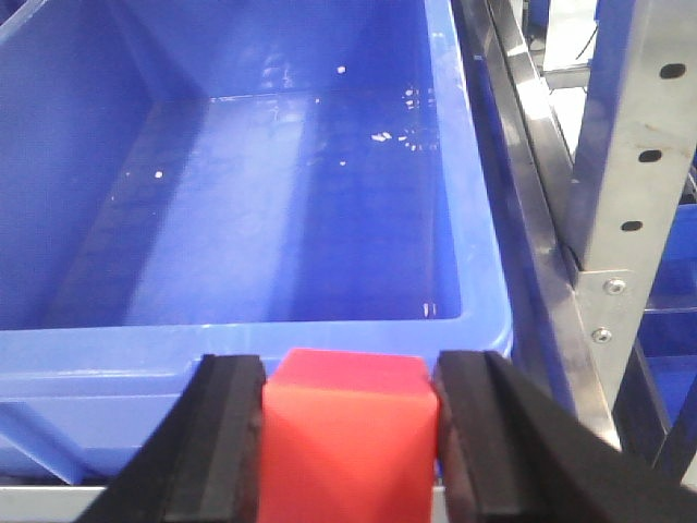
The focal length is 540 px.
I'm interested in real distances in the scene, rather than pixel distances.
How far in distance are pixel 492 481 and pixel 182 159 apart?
0.536 metres

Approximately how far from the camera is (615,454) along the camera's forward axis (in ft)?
0.244

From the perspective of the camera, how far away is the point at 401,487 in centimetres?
10.0

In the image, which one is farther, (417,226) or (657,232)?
(417,226)

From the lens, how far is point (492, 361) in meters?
0.104

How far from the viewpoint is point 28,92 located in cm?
43.2

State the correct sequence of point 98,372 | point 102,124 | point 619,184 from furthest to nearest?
point 102,124, point 619,184, point 98,372

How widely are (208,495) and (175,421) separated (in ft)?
0.062

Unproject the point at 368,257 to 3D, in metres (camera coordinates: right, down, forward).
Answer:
(0.018, 0.011, 0.445)

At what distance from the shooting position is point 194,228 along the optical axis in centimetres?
49.1

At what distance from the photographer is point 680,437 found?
0.459m

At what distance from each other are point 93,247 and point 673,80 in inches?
17.83

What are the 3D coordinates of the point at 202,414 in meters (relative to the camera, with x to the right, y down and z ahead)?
(-0.023, 0.027, 0.088)

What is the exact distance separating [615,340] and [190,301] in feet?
1.075

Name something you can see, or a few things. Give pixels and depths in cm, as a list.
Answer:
- red block (346, 447): 9.8 cm

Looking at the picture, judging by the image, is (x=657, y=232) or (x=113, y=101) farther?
(x=113, y=101)

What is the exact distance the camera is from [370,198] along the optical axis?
492 mm

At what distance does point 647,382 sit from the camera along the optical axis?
56.4cm
